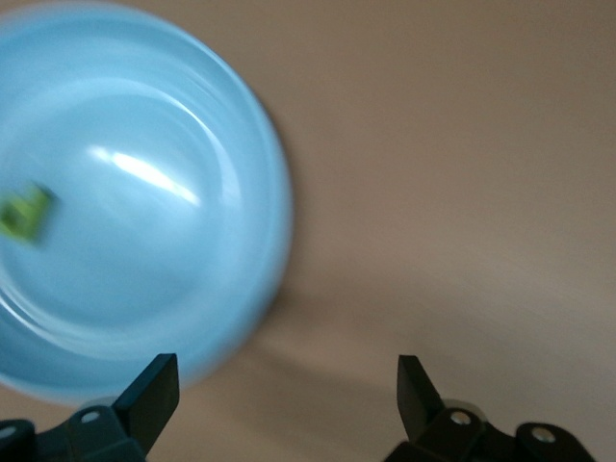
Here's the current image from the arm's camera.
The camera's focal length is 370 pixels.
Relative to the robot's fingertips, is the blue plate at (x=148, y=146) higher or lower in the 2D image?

higher

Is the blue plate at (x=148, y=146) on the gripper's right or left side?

left

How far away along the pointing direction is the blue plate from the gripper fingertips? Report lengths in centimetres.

5.2 cm

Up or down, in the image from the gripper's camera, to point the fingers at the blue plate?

up

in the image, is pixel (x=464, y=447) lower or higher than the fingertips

lower

